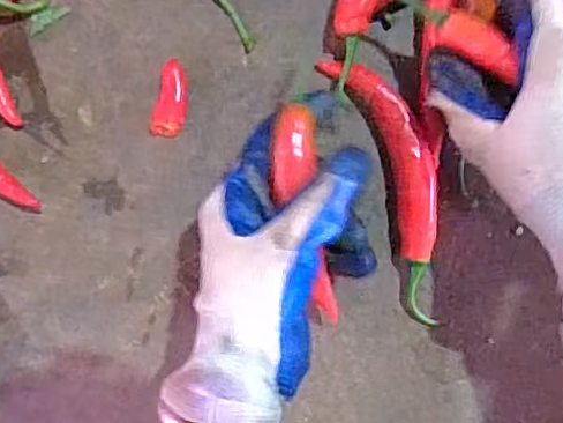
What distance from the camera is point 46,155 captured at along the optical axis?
1.287ft

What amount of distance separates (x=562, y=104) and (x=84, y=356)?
29.6 centimetres

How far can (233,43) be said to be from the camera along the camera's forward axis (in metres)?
0.375

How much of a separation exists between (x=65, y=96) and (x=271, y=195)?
0.480 feet

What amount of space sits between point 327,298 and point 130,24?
7.40 inches

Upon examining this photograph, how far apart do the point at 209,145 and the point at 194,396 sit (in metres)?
0.150

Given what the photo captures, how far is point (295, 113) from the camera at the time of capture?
1.061 ft

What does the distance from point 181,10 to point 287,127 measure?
106mm

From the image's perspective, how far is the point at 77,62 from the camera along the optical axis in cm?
38.5

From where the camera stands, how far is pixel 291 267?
0.292m

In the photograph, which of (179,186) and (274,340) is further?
(179,186)

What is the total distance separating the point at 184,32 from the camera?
37.8cm

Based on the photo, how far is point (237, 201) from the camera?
32.2 centimetres

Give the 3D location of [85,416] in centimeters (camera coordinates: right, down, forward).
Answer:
(-11.9, 12.4, 41.1)

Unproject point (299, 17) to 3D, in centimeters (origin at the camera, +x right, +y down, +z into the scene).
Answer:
(1.0, -10.6, 37.2)

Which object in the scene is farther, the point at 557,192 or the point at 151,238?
the point at 151,238

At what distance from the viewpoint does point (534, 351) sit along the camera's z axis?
1.258ft

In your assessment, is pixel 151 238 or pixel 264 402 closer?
pixel 264 402

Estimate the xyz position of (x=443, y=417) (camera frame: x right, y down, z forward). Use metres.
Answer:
(0.095, 0.120, 0.394)

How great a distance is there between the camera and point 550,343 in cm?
38.2

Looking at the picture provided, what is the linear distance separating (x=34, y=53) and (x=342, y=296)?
0.225 m
